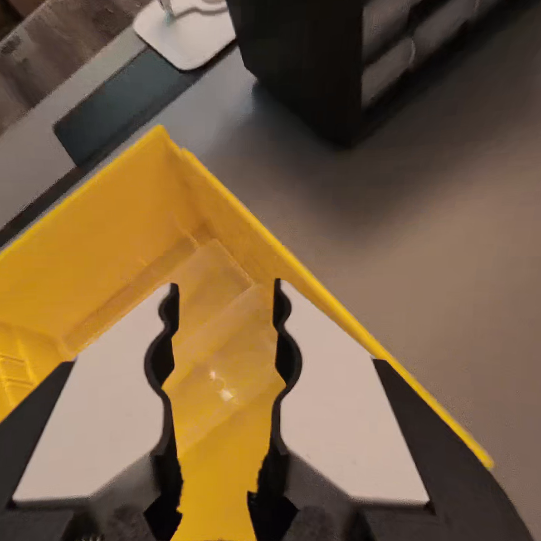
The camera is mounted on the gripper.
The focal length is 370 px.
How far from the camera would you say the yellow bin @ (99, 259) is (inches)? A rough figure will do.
Close to 12 inches.
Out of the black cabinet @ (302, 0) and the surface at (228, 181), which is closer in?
The black cabinet @ (302, 0) is the nearer one.
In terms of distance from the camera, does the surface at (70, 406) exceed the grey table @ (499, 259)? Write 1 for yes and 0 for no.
0
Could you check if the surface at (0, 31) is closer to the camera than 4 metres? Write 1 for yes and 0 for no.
1
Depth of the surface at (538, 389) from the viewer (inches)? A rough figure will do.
About 10 inches from the camera.
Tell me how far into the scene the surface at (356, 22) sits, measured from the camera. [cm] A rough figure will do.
It's roughly 26 centimetres from the lens.
